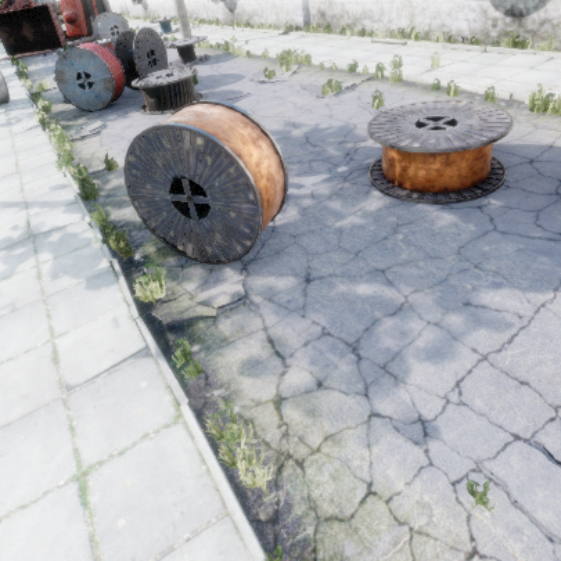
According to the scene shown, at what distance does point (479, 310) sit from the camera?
503cm

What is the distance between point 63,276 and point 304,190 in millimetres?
4151

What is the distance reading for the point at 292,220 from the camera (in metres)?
6.90

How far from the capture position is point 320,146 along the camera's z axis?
9.02 meters

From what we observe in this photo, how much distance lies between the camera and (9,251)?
7.31 m

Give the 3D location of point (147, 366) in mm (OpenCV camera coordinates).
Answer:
(-1483, 916, 4950)

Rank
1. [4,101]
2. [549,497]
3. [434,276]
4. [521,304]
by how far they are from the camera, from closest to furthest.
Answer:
[549,497] < [521,304] < [434,276] < [4,101]

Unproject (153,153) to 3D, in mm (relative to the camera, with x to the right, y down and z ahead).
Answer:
(-1632, -1636, 5358)

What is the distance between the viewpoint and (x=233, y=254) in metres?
5.95

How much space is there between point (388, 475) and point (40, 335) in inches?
170

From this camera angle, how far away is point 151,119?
12.2 meters

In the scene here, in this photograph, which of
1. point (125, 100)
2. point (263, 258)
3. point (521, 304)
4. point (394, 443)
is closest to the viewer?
point (394, 443)

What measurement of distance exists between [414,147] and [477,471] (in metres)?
4.22

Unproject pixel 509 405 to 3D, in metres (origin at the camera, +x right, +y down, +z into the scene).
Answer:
(1.92, 1.02, 4.17)

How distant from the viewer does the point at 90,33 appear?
105 ft

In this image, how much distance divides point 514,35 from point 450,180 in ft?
29.3

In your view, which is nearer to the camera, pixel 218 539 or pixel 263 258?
pixel 218 539

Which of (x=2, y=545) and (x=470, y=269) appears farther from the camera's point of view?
(x=470, y=269)

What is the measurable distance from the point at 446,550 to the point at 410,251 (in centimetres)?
342

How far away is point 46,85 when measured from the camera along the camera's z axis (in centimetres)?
1818

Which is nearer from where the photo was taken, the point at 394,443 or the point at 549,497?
the point at 549,497

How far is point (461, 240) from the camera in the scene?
600 centimetres

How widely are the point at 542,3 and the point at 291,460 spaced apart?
1352 centimetres
